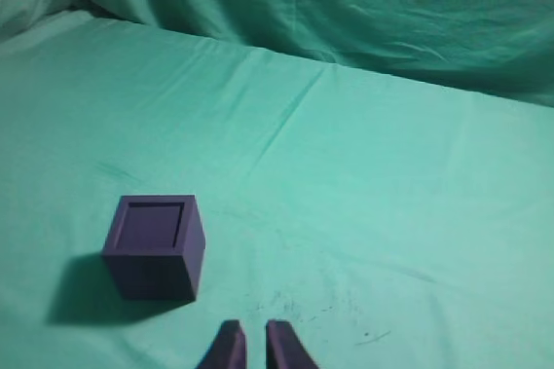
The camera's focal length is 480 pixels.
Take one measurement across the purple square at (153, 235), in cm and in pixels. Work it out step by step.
Real size ≈ 10.7 cm
Opposite edges: (153, 196), (153, 299)
Apparent size = 299 - 196 = 103 px
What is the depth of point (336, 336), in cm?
46.2
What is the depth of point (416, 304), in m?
0.480
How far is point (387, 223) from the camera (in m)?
0.553
